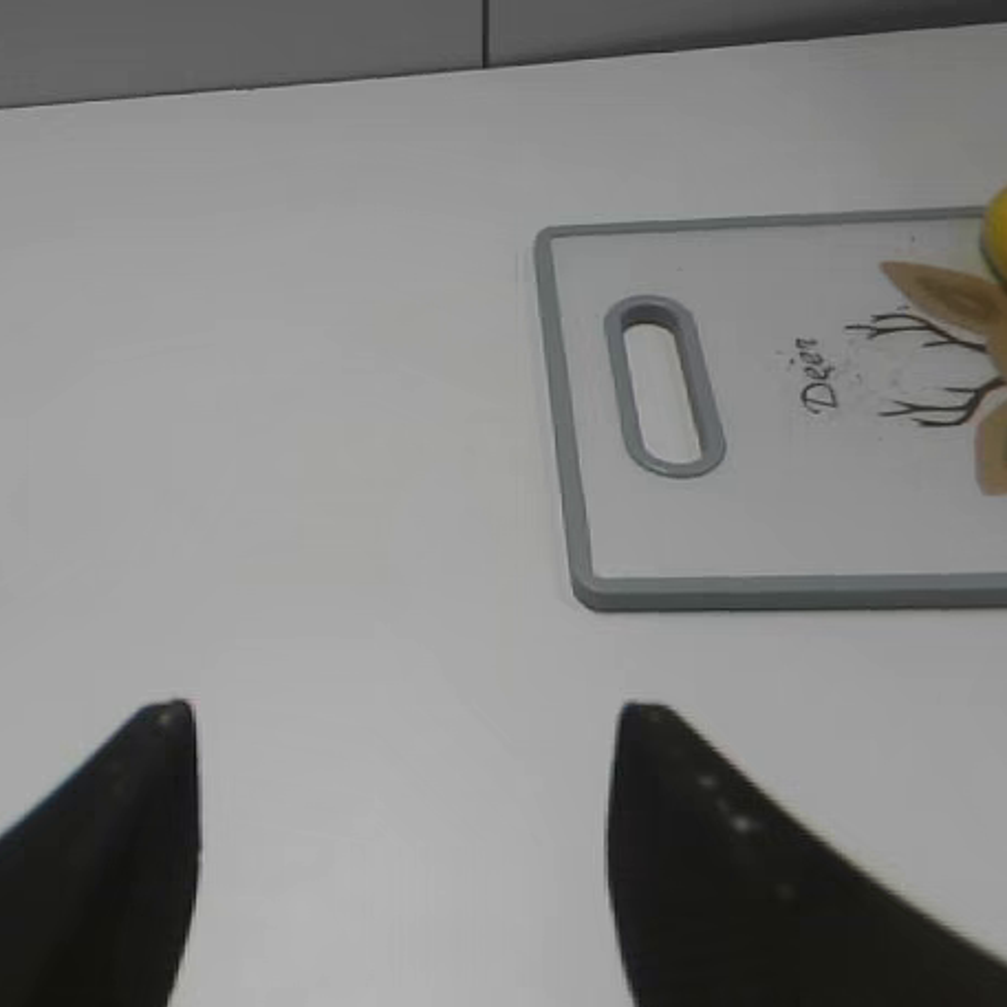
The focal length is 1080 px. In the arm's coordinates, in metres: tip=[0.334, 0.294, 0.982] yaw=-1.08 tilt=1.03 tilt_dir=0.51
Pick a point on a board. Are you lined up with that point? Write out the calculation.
Board: at (834, 485)
Where the gripper would land if it went straight down: below the picture
Error right in the picture: about 0.163 m
Error up in the picture: about 0.219 m
Picture right, in the arm's axes = (cos(yaw), sin(yaw)) = (cos(-1.08), sin(-1.08)) = (0.471, -0.882)
Picture up, in the arm's axes = (-sin(yaw), cos(yaw)) = (0.882, 0.471)
Move = error right * picture right + error up * picture up = 0.163 * (0.471, -0.882) + 0.219 * (0.882, 0.471) = (0.270, -0.041) m
Goal = tip + move = (0.334, 0.294) + (0.270, -0.041) = (0.604, 0.253) m
Length of the move = sqrt(0.270^2 + (-0.041)^2) = 0.273 m
Lined up (within 0.02 m)? 0.273 >= 0.02, so no
